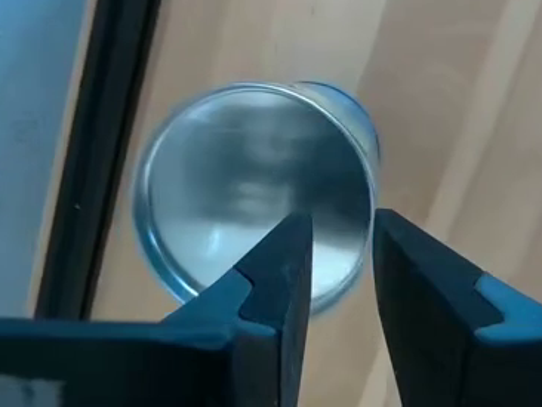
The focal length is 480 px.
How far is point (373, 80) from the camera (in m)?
0.21
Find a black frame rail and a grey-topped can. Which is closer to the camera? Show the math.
Black frame rail: pixel (122, 96), depth ≈ 22.2 cm
Grey-topped can: pixel (256, 218), depth ≈ 13.6 cm
Comparison: 13.6 < 22.2
Closer: grey-topped can
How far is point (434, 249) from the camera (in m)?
0.08
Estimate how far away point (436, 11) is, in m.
0.20
